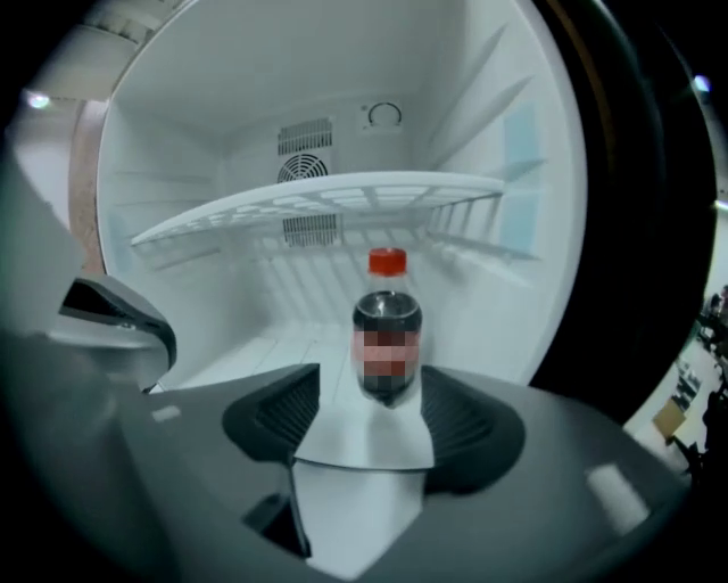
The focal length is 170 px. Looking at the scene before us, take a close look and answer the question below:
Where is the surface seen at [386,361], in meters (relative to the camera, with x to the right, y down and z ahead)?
(0.015, 0.060, 0.127)

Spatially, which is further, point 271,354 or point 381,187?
point 271,354

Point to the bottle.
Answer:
(387,343)

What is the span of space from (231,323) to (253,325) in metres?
0.045

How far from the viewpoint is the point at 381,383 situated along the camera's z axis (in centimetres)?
14.1

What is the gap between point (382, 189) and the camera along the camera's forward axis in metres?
0.080

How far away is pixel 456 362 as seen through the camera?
0.125 metres

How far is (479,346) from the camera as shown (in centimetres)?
9.5

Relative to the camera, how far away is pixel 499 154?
0.204ft

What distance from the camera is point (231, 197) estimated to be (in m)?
0.077

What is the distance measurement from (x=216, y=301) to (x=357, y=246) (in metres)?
0.262

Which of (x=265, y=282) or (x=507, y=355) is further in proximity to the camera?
(x=265, y=282)

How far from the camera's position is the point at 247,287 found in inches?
11.61

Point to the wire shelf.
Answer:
[329, 205]

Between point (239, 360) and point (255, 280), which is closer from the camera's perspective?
point (239, 360)

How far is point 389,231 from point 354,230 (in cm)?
5.1

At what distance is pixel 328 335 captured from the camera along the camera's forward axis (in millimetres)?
293

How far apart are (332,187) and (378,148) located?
0.191 meters

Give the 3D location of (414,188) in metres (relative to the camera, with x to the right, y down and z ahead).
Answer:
(0.024, -0.049, 0.078)
